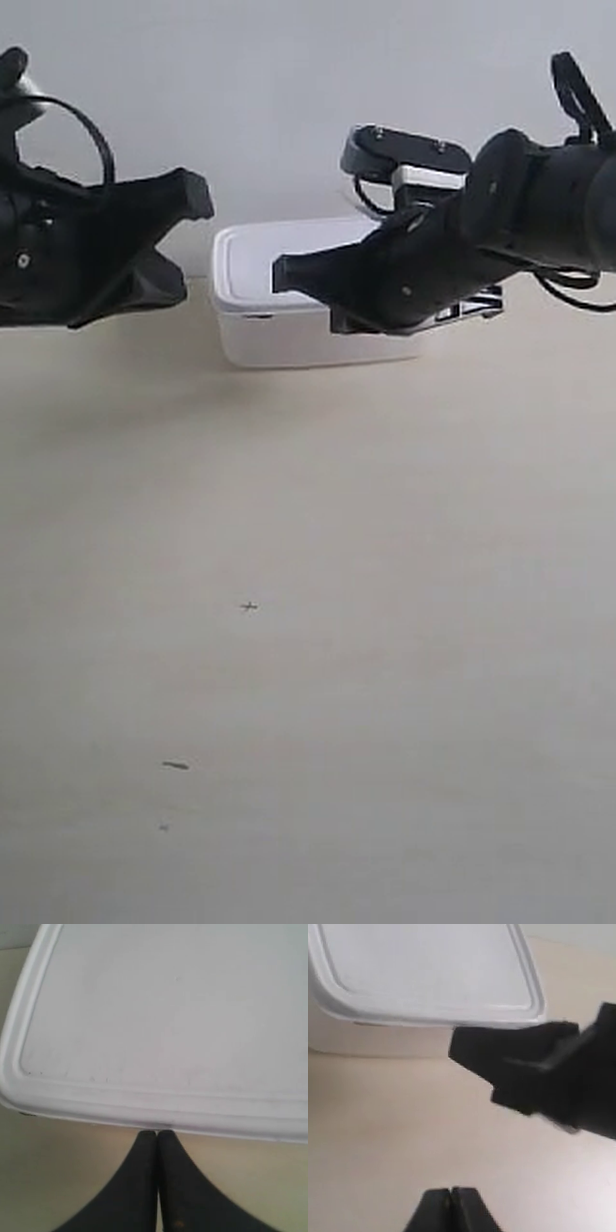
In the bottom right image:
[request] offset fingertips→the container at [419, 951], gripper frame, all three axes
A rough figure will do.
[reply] Left: 1 inch / up: 2 inches / forward: 9 inches.
